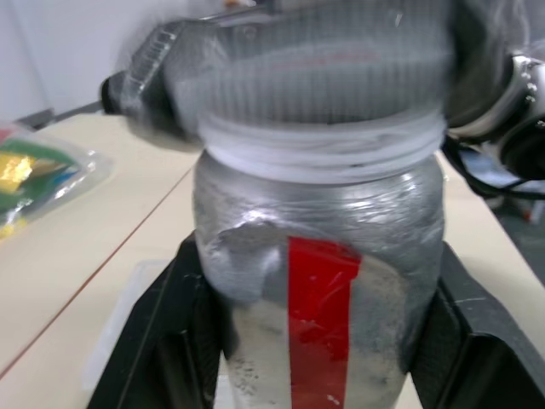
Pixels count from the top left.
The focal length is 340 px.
How far into the scene is the spot at (484, 119), counting from the camera? A rough figure will do.
Around 219 mm
At what distance from the camera does the spot at (247, 308) appear? A rough figure will do.
Around 62 mm
What's the distance from my viewpoint to the spot at (434, 250)? A rough figure will do.
Around 60 mm
Find the distance between the spot at (392, 326) and the camera. A rough figure will do.
Around 61 mm
Need depth of the spot at (526, 110) from the camera. A rough figure will do.
Around 209 mm
